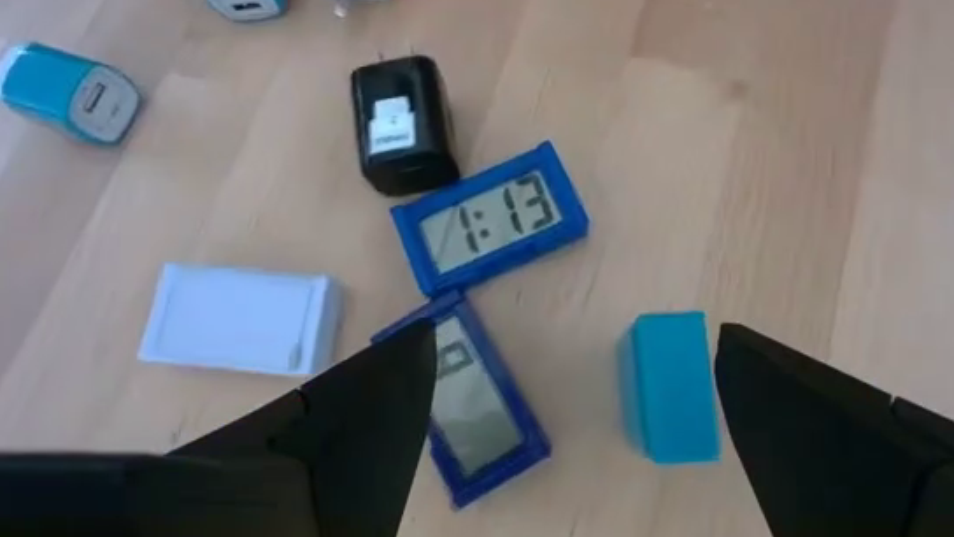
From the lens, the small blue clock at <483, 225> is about 19.8 centimeters away.
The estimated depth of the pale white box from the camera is 19.3 centimeters.
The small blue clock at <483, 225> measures 3.5 centimeters across.
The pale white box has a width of 3.4 centimeters.
